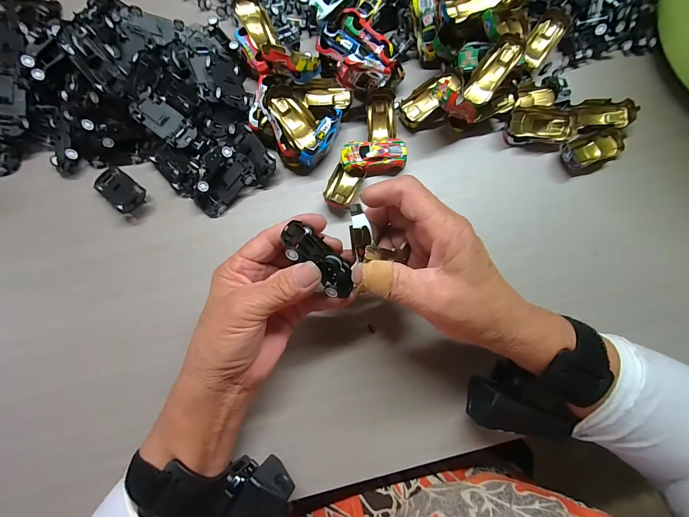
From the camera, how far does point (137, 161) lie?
30.8 cm

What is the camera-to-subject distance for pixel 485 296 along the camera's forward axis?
176 millimetres

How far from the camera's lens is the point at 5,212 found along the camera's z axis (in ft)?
0.979

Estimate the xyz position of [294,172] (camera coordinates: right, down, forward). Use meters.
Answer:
(-0.051, -0.087, 0.309)

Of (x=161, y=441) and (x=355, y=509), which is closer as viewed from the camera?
(x=161, y=441)

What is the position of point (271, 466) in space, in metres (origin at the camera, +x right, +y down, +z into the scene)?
(-0.054, 0.152, 0.224)

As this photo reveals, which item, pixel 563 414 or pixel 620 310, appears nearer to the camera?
pixel 563 414

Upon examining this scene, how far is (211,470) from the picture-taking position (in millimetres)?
209

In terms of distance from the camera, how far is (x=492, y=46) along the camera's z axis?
0.293 meters

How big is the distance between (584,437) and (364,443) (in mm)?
169

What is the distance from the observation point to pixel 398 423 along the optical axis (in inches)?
10.29

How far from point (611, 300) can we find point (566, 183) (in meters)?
0.119

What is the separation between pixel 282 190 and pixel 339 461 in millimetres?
248

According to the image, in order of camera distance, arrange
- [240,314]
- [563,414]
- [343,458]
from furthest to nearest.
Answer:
1. [343,458]
2. [563,414]
3. [240,314]

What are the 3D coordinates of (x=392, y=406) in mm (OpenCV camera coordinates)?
(41, 128, 265)

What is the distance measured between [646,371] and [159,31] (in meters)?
0.505

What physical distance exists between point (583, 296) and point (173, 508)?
362mm

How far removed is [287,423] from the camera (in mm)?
258

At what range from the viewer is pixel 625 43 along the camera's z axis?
1.105ft

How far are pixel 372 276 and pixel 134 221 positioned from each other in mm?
247

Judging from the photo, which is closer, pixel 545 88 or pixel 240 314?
pixel 240 314

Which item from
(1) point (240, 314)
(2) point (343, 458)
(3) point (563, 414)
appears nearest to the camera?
(1) point (240, 314)

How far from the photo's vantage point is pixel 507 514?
0.190 meters
